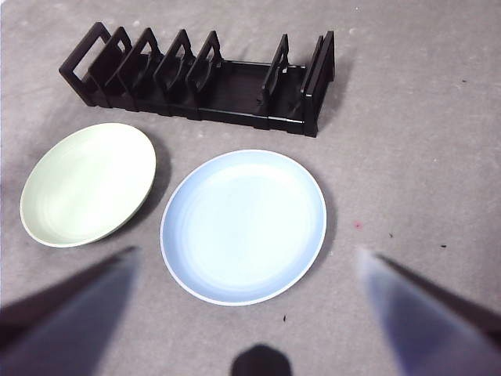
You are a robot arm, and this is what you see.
The blue plate at (243, 225) is roughly 203 mm across.
Relative to the camera, the blue plate at (243, 225) sits at a depth of 442 mm.
